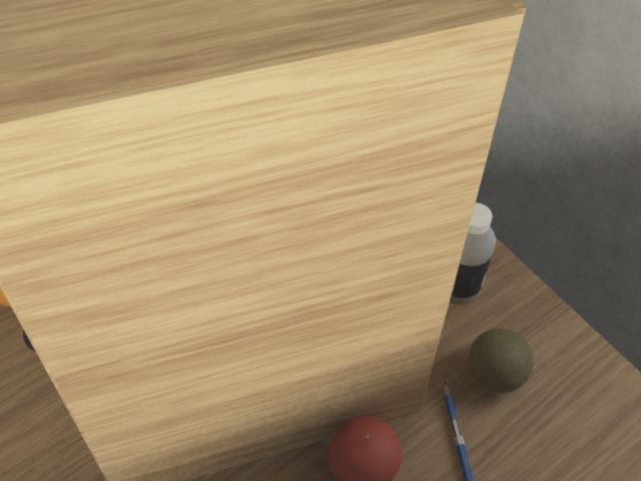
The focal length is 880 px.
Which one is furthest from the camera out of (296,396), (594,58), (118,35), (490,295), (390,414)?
(594,58)

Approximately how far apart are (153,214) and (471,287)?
20.22 inches

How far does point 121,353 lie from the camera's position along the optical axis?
2.078 ft

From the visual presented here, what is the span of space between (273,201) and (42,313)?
6.56 inches

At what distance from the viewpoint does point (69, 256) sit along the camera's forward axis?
52.4 centimetres

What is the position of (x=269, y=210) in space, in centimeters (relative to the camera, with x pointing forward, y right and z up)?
(54.9, -3.2, 1.8)

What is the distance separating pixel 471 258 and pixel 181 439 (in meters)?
0.344

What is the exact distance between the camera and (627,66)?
42.85 inches

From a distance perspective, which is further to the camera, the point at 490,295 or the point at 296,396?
the point at 490,295

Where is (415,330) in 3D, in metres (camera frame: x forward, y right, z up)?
(0.750, 0.081, -0.077)

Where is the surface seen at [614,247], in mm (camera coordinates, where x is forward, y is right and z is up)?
(1290, 432, -10)

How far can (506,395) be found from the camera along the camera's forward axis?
3.028ft

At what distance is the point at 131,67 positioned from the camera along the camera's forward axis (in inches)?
17.64

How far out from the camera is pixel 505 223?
1.497m

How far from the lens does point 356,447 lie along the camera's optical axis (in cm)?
82.1

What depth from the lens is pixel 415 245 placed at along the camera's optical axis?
63.6 centimetres

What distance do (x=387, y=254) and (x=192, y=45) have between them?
23.8cm

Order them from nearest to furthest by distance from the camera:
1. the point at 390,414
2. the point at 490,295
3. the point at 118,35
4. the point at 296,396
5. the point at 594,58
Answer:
the point at 118,35
the point at 296,396
the point at 390,414
the point at 490,295
the point at 594,58

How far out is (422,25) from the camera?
0.469 meters

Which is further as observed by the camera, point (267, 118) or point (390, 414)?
point (390, 414)

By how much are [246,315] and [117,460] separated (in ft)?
0.764

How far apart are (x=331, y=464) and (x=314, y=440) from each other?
50 millimetres
